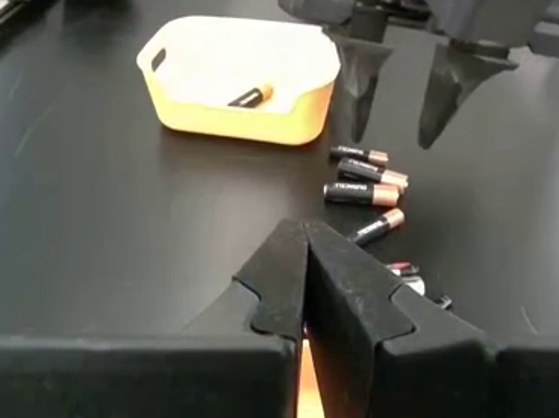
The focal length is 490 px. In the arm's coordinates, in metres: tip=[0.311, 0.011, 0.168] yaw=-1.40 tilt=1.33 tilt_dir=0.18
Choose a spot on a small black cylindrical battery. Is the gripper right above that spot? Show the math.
Small black cylindrical battery: pixel (346, 193)
Spot straight below the gripper: below the image
Gap right in the image ~ 0.050 m
Gap up in the image ~ 0.208 m
Image right, in the arm's axes = (cos(yaw), sin(yaw)) = (cos(-1.40), sin(-1.40)) = (0.170, -0.985)
Image up, in the arm's axes = (-sin(yaw), cos(yaw)) = (0.985, 0.170)
Move = gap right * image right + gap up * image up = 0.050 * (0.170, -0.985) + 0.208 * (0.985, 0.170) = (0.213, -0.014) m
New position = tip + move = (0.311, 0.011) + (0.213, -0.014) = (0.524, -0.003) m
Length of the move = sqrt(0.213**2 + (-0.014)**2) = 0.213 m
Lined up (within 0.02 m)? 0.213 >= 0.02, so no
